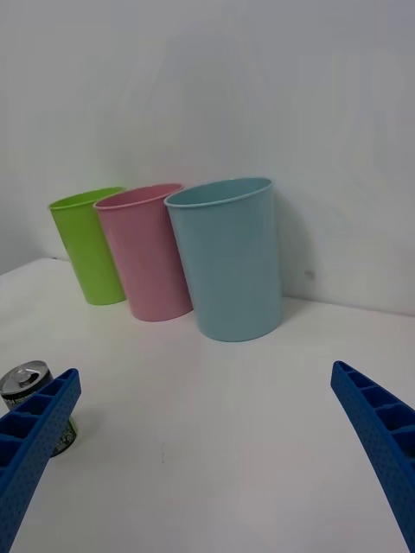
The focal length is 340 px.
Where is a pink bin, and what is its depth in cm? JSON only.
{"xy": [140, 235], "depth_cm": 55.7}
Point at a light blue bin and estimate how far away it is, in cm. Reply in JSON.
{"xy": [228, 246], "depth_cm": 46.0}
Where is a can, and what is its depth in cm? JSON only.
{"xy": [15, 386], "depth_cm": 35.9}
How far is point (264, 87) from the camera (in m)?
0.489
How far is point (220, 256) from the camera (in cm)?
46.8
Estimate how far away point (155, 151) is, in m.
0.660
